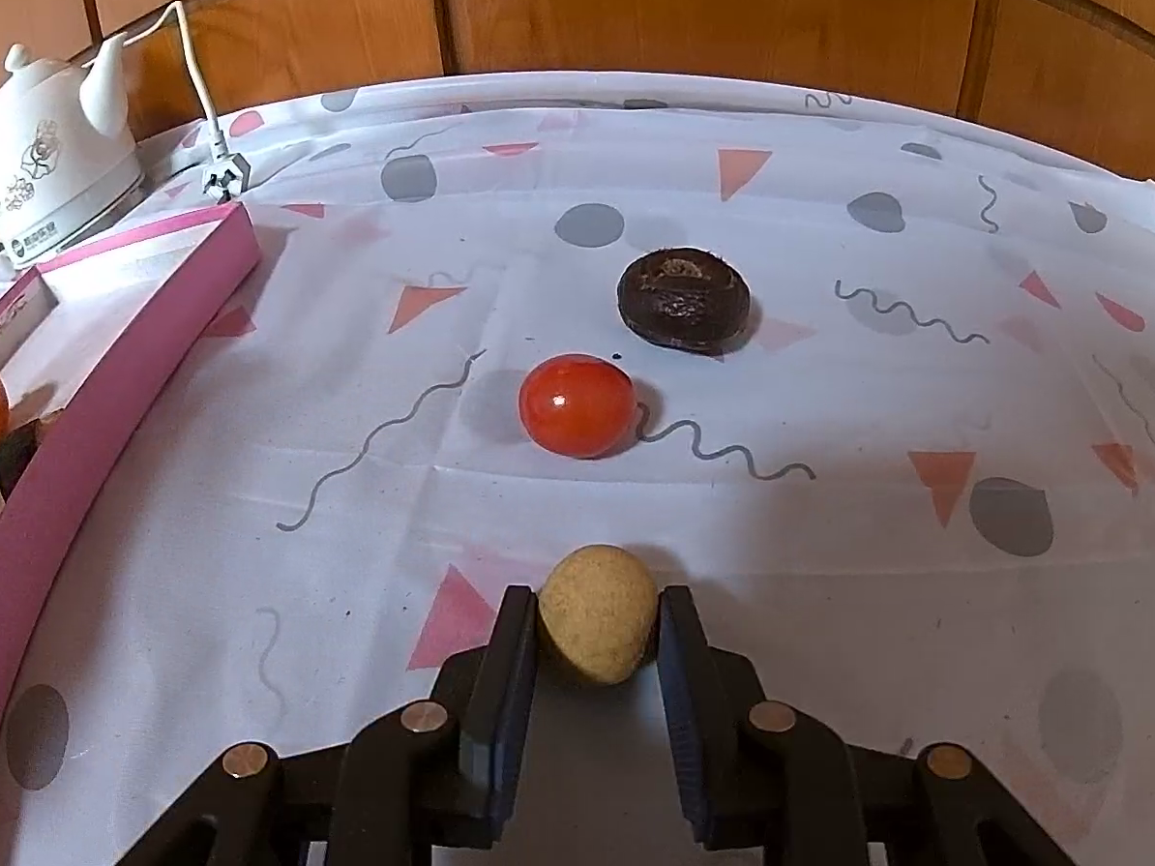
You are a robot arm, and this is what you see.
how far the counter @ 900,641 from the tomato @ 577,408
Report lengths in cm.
About 9.6 centimeters

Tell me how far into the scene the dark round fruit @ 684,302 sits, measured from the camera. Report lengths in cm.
About 18.1 centimeters

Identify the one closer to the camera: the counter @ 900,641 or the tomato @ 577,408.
The counter

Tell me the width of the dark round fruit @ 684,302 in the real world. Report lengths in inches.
About 1.7 inches

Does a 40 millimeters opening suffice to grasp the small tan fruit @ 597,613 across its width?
Yes

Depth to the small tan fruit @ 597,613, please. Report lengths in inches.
About 4.2 inches

